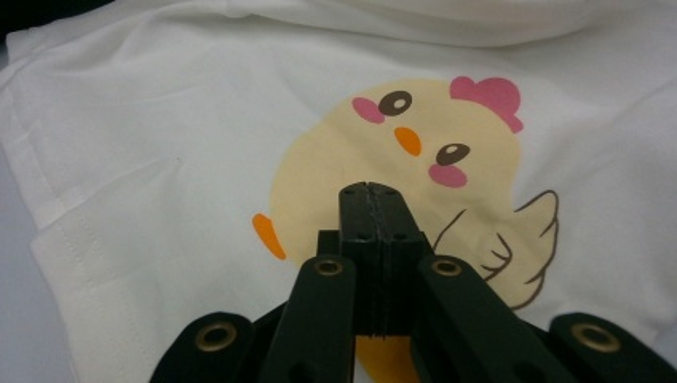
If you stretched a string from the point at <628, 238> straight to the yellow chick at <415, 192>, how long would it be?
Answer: about 0.065 meters
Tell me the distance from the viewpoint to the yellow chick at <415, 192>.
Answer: about 0.118 meters
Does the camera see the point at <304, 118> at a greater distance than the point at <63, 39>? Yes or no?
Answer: no
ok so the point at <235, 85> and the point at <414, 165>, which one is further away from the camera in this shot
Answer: the point at <235, 85>
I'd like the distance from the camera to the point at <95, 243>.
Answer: about 0.113 meters
